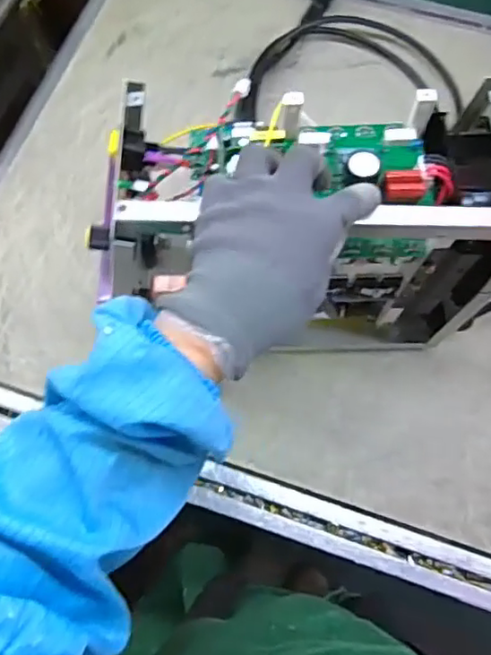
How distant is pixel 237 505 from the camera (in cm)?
54.7

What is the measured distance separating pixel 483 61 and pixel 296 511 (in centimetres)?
59.1

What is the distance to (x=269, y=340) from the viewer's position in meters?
0.31

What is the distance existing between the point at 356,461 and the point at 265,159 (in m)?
0.33

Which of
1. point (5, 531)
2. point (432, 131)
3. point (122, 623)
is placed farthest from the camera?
point (432, 131)

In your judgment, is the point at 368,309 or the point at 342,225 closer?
the point at 342,225

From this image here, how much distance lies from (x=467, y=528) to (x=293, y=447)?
166 mm

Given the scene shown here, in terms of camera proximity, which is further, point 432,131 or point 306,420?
point 306,420

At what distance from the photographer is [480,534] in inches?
20.98

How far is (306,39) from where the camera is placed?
0.70 meters

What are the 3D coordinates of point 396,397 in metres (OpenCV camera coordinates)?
(0.148, 0.066, 0.577)

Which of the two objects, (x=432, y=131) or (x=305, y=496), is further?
(x=305, y=496)

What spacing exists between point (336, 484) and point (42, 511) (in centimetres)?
32.2

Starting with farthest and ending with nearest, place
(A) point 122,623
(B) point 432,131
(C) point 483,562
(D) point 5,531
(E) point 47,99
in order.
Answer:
(E) point 47,99 → (C) point 483,562 → (B) point 432,131 → (A) point 122,623 → (D) point 5,531

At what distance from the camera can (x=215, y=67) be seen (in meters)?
0.70

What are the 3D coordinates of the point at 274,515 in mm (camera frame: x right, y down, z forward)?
(26, 168, 544)

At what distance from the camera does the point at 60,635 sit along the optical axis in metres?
0.26

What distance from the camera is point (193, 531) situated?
2.391ft

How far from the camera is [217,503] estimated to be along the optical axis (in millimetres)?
545

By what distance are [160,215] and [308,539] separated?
1.077 ft

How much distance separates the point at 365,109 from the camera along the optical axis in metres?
0.69

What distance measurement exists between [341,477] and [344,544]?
56 millimetres

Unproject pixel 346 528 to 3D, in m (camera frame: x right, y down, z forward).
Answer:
(0.091, 0.177, 0.541)
